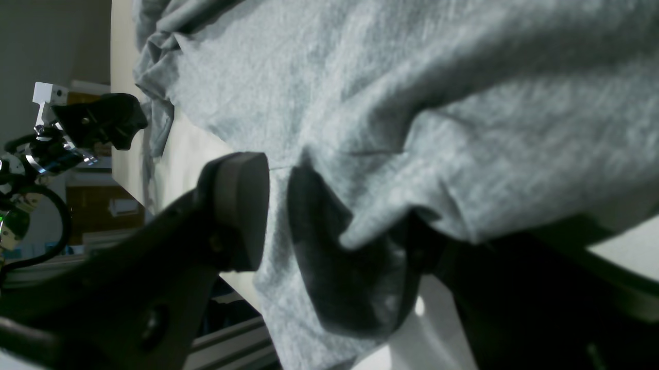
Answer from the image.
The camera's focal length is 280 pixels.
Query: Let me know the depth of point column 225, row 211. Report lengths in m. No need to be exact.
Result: ~0.08 meters
